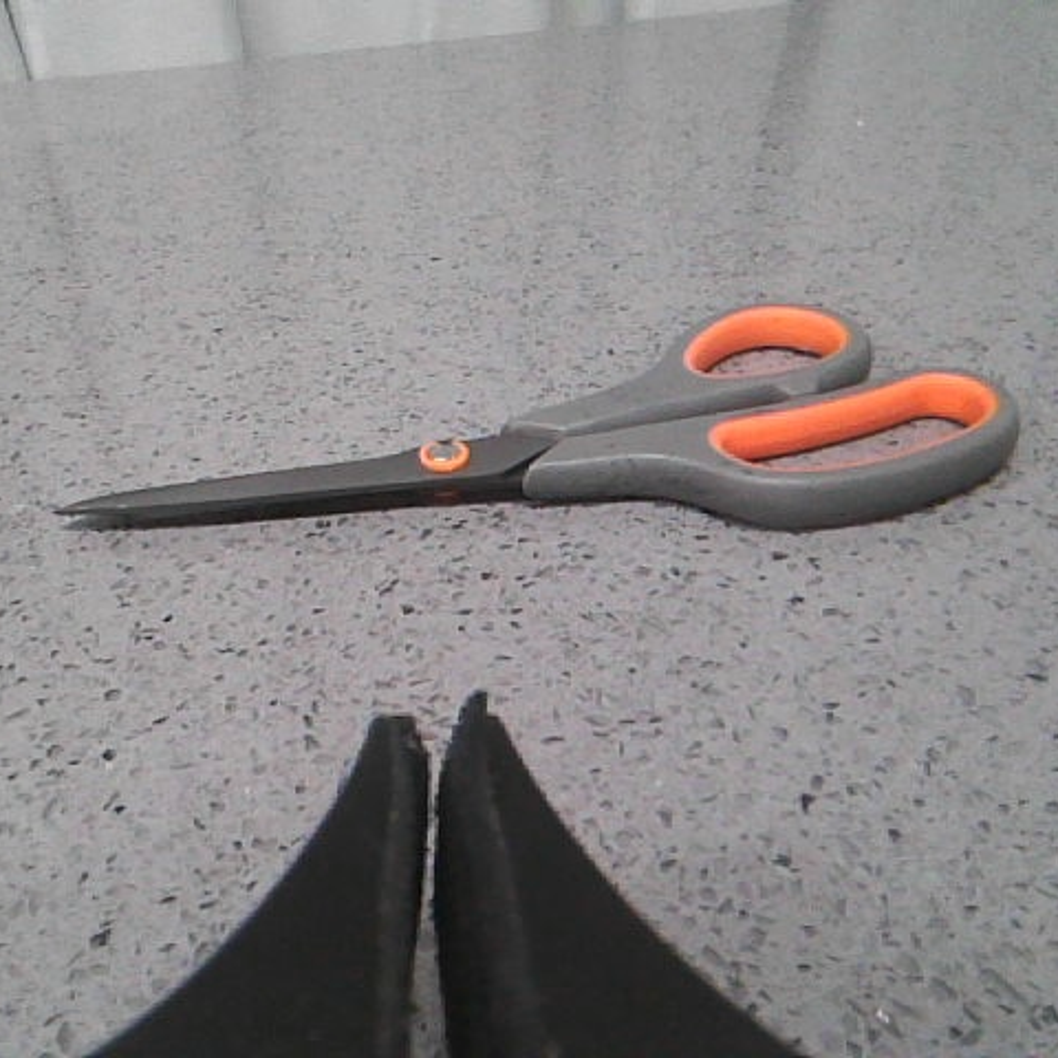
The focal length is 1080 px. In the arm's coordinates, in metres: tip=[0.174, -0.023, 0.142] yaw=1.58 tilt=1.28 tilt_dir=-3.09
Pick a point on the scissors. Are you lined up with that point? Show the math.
Scissors: pixel (611, 441)
Spot straight below the gripper: (466, 1002)
Error right in the image ≈ 0.034 m
Error up in the image ≈ 0.117 m
Image right, in the arm's axes = (cos(yaw), sin(yaw)) = (cos(1.58), sin(1.58)) = (-0.009, 1.000)
Image up, in the arm's axes = (-sin(yaw), cos(yaw)) = (-1.000, -0.009)
Move = error right * image right + error up * image up = 0.034 * (-0.009, 1.000) + 0.117 * (-1.000, -0.009) = (-0.117, 0.033) m
Target = tip + move = (0.174, -0.023) + (-0.117, 0.033) = (0.057, 0.010) m
Length of the move = sqrt((-0.117)^2 + 0.033^2) = 0.122 m
Lined up (within 0.02 m)? 0.122 >= 0.02, so no
